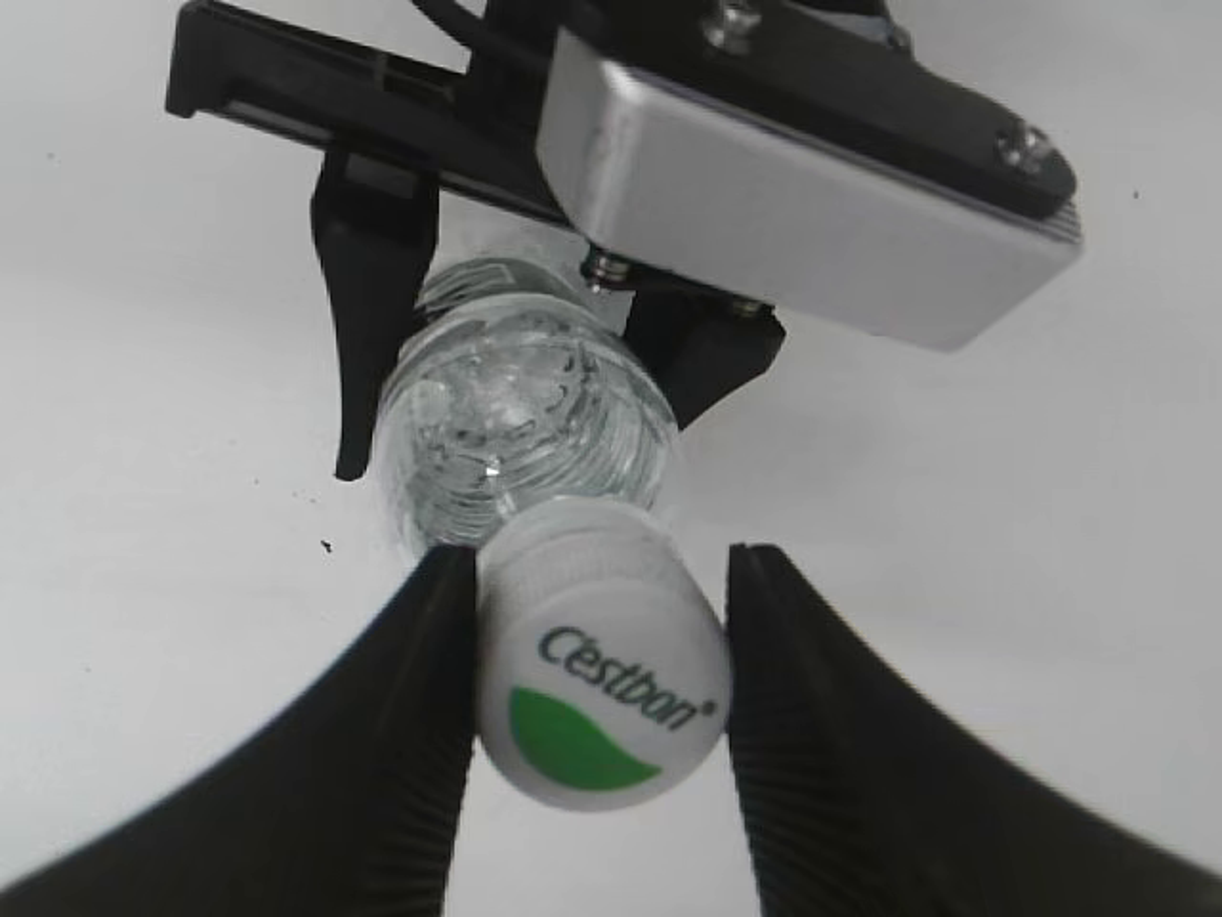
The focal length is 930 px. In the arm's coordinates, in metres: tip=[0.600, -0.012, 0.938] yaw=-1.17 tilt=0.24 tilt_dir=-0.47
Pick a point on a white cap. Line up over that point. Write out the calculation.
White cap: at (602, 677)
Where the gripper would land: (606, 620)
Error right in the picture ≈ -0.004 m
Error up in the picture ≈ 0.002 m
Picture right, in the arm's axes = (cos(yaw), sin(yaw)) = (cos(-1.17), sin(-1.17)) = (0.390, -0.921)
Picture up, in the arm's axes = (-sin(yaw), cos(yaw)) = (0.921, 0.390)
Move = error right · picture right + error up · picture up = -0.004 · (0.390, -0.921) + 0.002 · (0.921, 0.390) = (0.000, 0.004) m
Goal = tip + move = (0.600, -0.012) + (0.000, 0.004) = (0.600, -0.008) m
Distance to move = √(0.000² + 0.004²) = 0.004 m
Lined up to begin with (within 0.02 m)? 0.004 < 0.02, so yes
